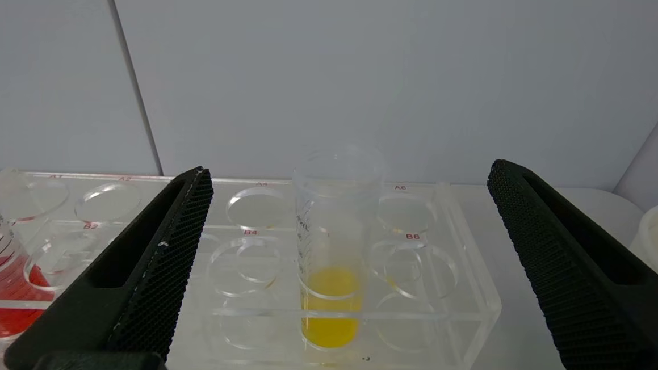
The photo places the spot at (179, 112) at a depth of 28.1 centimeters.
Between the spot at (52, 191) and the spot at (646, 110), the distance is 40.6 centimeters.
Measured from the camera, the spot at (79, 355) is 6.0 centimeters away.
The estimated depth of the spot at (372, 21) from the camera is 24.4 centimeters.
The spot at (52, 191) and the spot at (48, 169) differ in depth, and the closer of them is the spot at (52, 191).
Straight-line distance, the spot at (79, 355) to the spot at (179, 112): 24.7 centimeters.
